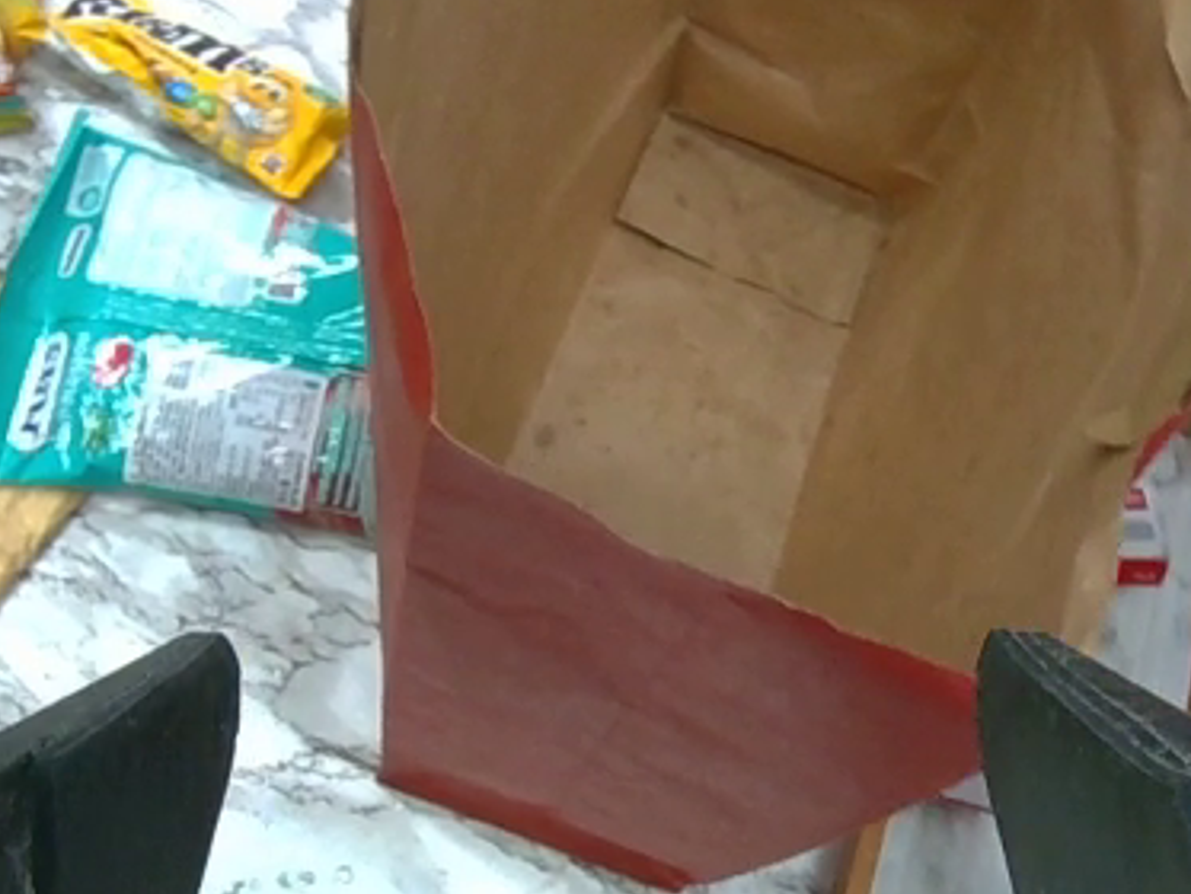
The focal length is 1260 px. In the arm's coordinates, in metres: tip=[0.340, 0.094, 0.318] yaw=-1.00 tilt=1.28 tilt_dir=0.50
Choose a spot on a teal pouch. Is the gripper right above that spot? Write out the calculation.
Teal pouch: pixel (180, 330)
Where the gripper would land: (423, 890)
Offset right in the image ≈ -0.097 m
Offset up in the image ≈ 0.180 m
Image right, in the arm's axes = (cos(yaw), sin(yaw)) = (cos(-1.00), sin(-1.00)) = (0.540, -0.841)
Image up, in the arm's axes = (-sin(yaw), cos(yaw)) = (0.841, 0.540)
Move = offset right × image right + offset up × image up = -0.097 × (0.540, -0.841) + 0.180 × (0.841, 0.540) = (0.099, 0.179) m
Goal = tip + move = (0.340, 0.094) + (0.099, 0.179) = (0.439, 0.273) m
Length of the move = √(0.099² + 0.179²) = 0.205 m
Lined up (within 0.02 m)? 0.205 ≥ 0.02, so no
